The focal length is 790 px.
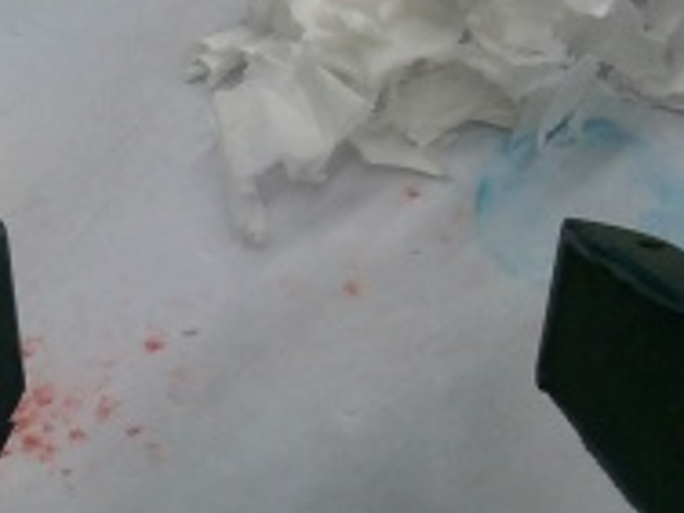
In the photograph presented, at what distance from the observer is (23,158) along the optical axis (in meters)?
0.22

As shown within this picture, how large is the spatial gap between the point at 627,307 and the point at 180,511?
0.304 feet

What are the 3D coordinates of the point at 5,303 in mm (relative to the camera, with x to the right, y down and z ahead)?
(-46, 6, 104)

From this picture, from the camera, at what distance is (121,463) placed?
0.508 feet

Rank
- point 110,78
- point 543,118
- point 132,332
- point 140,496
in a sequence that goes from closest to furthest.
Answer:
point 140,496, point 132,332, point 543,118, point 110,78

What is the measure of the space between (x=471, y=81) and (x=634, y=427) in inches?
4.94

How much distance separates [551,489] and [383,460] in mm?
30

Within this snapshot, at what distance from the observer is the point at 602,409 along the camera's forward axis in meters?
0.10

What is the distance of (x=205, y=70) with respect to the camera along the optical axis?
0.749 ft

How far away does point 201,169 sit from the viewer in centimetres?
20.4

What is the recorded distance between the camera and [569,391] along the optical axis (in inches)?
4.28

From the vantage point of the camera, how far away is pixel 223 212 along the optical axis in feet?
0.64

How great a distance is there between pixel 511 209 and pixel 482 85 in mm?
40

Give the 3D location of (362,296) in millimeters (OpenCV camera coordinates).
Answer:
(4, 9, 173)

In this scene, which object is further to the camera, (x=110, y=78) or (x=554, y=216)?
(x=110, y=78)

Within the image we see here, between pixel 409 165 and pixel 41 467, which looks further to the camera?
pixel 409 165

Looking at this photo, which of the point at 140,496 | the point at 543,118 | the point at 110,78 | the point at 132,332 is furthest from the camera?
the point at 110,78

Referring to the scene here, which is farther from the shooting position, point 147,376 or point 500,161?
point 500,161

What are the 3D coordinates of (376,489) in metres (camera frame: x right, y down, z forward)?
(0.006, 0.043, 0.145)

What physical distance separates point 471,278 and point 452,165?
3.3cm

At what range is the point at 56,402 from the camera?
166 mm

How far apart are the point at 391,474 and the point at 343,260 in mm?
52

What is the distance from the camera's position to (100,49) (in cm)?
24.4
